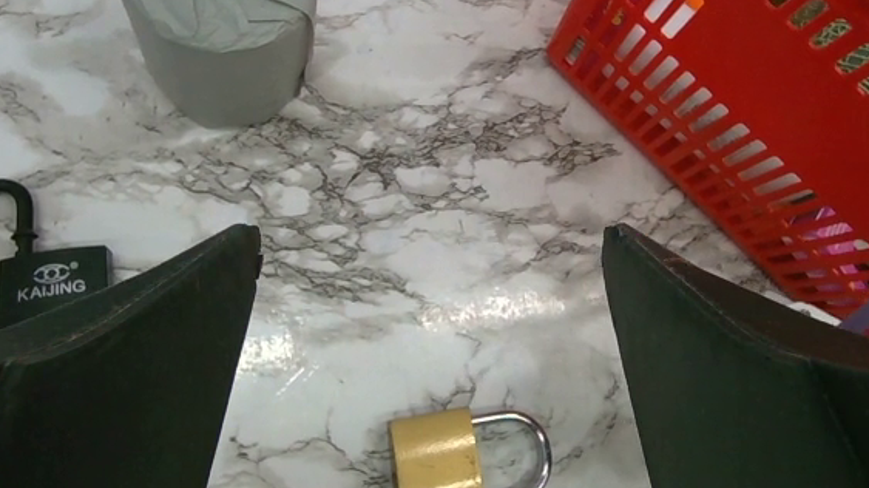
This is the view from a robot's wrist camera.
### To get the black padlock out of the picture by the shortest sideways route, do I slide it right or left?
left

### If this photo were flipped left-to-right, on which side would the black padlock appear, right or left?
right

